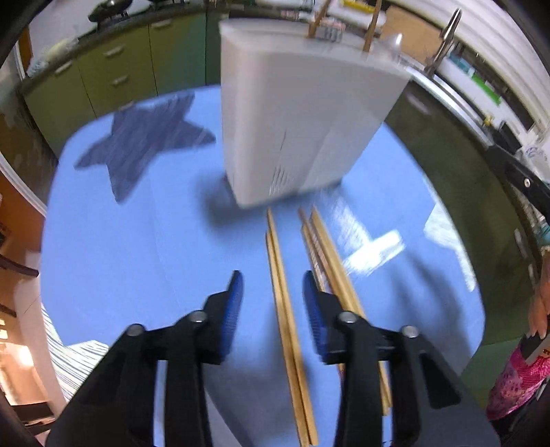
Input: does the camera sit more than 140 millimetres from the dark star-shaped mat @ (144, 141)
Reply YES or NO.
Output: YES
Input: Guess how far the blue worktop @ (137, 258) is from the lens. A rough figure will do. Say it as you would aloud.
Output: one hundred seventy millimetres
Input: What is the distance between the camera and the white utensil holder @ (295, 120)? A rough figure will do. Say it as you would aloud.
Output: one hundred twenty-five millimetres
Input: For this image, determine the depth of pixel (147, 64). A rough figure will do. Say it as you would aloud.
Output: eight hundred seventy-seven millimetres
